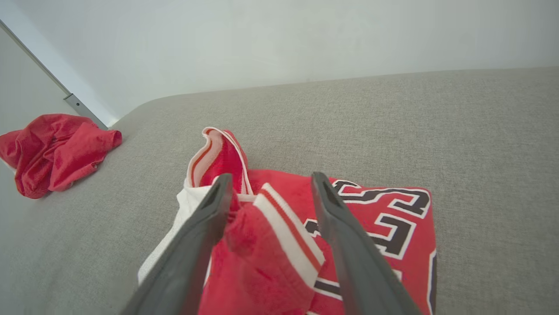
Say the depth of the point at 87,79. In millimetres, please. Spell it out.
eight hundred seventy millimetres
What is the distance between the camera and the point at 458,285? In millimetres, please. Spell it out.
one hundred thirty millimetres
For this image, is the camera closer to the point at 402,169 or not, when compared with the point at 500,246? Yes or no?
no
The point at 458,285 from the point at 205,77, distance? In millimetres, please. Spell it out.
seven hundred fifteen millimetres
